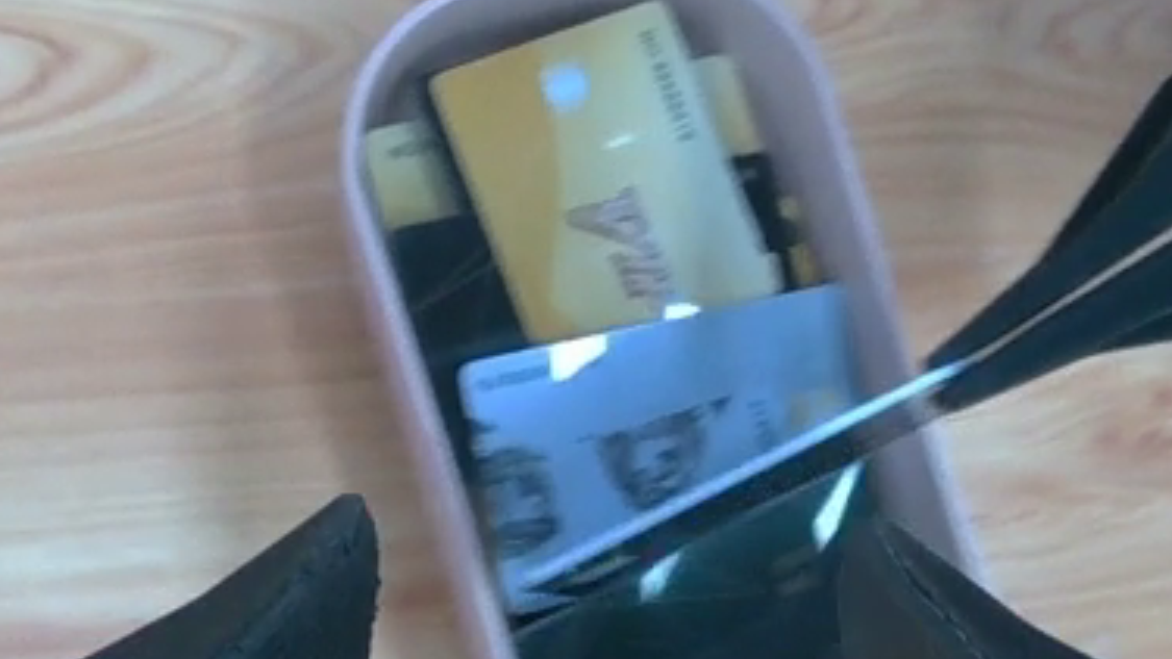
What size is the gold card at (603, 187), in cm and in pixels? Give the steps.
Actual size ≈ 6.3 cm
Edges: (542, 39), (657, 316)
Size in the image = √((657 − 542)² + (316 − 39)²) = 300 px
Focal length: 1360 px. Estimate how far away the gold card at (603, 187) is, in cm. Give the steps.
Distance from the camera = focal length × actual size ÷ size in the image = 1360 × 6.3 ÷ 300 = 28.6 cm
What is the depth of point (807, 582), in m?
0.30
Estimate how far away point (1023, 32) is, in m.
0.34
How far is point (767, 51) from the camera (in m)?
0.29
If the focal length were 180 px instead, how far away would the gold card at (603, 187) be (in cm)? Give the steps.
Distance from the camera = focal length × actual size ÷ size in the image = 180 × 6.3 ÷ 300 = 3.8 cm
